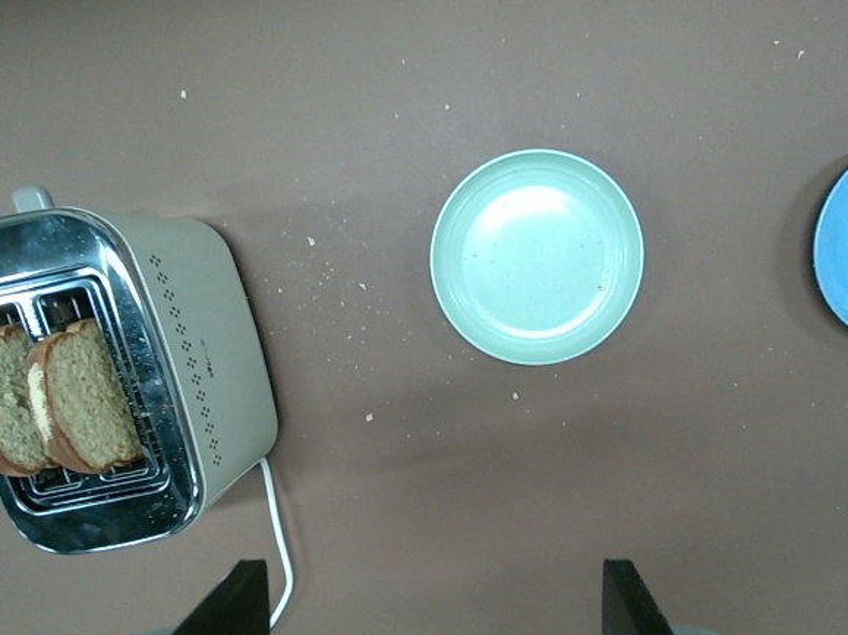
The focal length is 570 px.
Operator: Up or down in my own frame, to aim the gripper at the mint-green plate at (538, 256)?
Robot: Up.
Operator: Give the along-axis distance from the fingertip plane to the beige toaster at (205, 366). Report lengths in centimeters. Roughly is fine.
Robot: 29 centimeters.
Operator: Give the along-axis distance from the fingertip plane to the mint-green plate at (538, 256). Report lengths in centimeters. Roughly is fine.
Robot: 39 centimeters.
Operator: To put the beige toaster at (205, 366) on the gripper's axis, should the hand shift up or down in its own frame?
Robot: Up.
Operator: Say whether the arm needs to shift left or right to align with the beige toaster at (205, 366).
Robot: Left.
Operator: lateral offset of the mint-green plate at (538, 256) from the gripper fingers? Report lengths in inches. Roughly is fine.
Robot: Right 3 inches.
